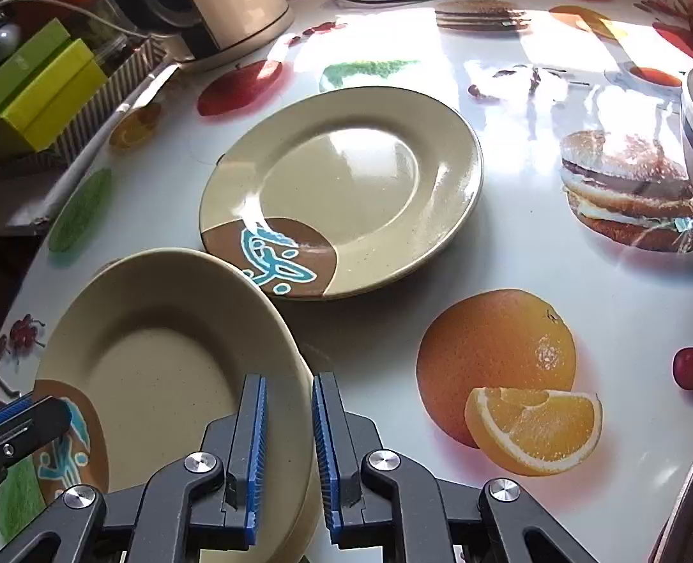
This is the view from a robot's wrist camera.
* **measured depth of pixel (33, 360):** 21 centimetres
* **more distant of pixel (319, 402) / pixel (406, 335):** Pixel (406, 335)
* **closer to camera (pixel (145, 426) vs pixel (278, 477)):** Pixel (278, 477)
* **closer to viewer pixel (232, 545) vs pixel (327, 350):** Pixel (232, 545)
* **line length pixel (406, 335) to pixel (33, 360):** 25 centimetres
